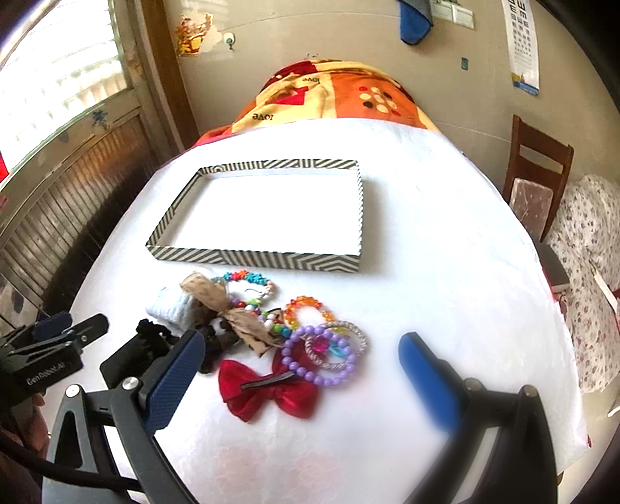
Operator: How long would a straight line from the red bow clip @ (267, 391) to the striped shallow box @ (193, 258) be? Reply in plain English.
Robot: Close to 21.7 cm.
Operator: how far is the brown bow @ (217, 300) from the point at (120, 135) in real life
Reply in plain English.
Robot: Best guess: 66.9 cm.
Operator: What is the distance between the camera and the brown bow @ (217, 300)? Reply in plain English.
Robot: Around 23.2 cm.
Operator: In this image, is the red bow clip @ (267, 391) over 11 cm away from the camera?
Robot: Yes
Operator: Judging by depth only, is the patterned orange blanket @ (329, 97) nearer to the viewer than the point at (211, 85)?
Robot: Yes
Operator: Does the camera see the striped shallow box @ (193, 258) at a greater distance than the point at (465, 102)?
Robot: No
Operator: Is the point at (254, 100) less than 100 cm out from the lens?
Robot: Yes
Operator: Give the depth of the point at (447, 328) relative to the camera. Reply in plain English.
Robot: Depth: 23.2 cm.
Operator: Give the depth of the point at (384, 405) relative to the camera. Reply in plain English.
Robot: Close to 19.3 cm.
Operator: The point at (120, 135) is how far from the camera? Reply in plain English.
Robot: 48.2 cm, roughly.
